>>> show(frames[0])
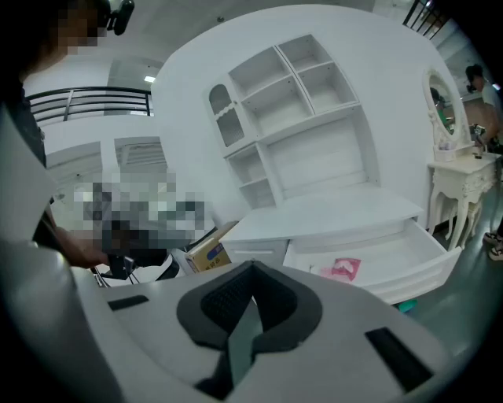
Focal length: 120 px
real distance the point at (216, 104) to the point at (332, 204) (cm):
110.2
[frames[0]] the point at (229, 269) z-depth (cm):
9.3
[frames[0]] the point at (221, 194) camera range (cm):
137.5
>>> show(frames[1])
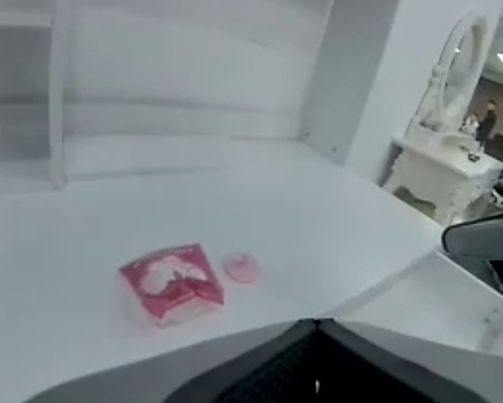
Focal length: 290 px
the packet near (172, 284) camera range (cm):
29.6
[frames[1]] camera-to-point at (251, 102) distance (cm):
82.6
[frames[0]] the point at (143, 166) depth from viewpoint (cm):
224.6
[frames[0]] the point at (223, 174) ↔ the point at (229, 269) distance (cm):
125.6
